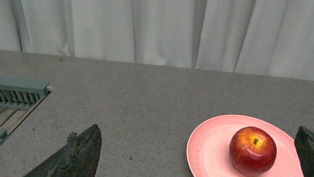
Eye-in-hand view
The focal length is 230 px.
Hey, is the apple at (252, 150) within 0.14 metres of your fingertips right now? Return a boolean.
False
